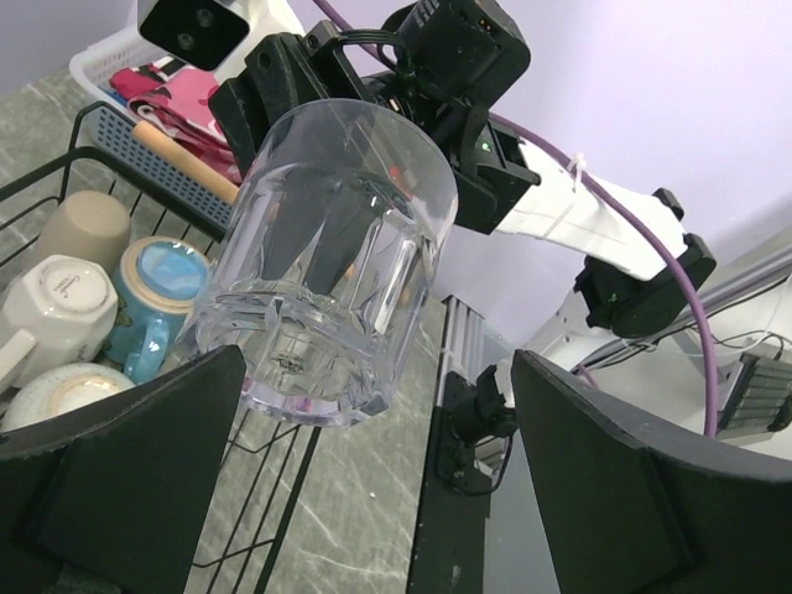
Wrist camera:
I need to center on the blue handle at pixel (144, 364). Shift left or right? left
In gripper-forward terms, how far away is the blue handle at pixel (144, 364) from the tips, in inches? about 5.3 inches
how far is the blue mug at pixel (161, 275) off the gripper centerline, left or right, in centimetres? 20.2 centimetres left
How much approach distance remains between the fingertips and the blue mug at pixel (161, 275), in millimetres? about 203 millimetres
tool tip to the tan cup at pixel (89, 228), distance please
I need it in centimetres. about 38.0 centimetres
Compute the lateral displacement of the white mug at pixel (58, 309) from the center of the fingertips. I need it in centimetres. 24.7 centimetres left
